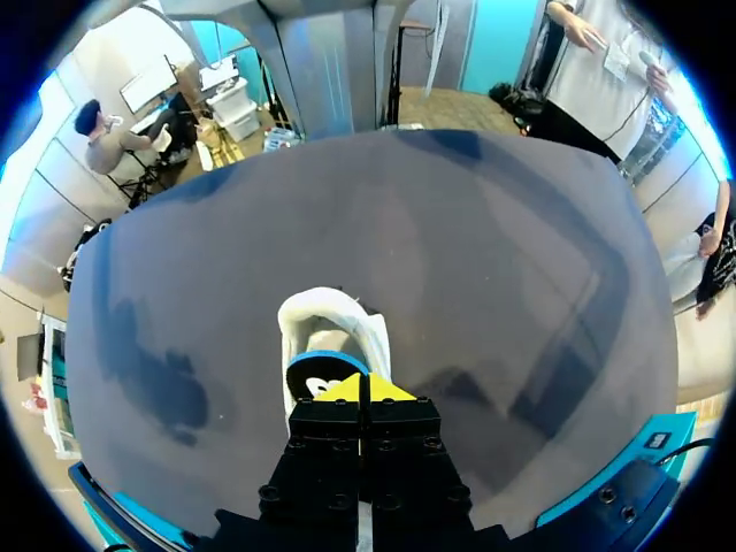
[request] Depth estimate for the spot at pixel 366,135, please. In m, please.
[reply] 0.351
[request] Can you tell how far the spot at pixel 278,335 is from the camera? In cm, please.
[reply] 25.0
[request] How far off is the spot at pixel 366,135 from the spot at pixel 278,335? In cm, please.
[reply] 33.2
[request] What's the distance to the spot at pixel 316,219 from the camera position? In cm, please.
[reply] 29.7
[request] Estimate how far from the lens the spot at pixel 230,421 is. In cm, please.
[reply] 21.7
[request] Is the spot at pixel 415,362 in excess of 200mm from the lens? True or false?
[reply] true
